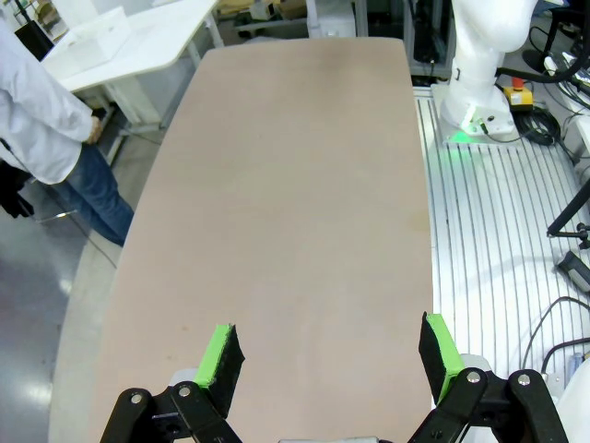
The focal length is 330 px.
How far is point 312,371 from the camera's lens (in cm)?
47.5

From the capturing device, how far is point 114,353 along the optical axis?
531mm

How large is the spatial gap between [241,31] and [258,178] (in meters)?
2.307

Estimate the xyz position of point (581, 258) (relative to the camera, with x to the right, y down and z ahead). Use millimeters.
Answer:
(685, 74, 590)

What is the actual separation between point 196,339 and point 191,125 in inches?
20.45

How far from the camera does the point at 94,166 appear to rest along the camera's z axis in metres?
1.076

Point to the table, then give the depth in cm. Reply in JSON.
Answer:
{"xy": [296, 184], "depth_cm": 64.1}

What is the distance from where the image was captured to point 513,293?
23.59 inches

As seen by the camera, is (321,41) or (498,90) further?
(321,41)

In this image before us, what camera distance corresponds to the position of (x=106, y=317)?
1.864 feet

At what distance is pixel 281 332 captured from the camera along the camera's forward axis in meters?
0.512

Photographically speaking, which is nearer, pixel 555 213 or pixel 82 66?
pixel 555 213

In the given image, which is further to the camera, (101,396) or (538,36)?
(538,36)

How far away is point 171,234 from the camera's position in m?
0.633

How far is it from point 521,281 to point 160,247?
76.1 centimetres

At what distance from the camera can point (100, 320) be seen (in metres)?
1.543

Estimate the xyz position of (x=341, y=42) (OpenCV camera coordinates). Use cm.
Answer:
(13.1, -53.1, 85.6)

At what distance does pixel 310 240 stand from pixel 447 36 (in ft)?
7.428
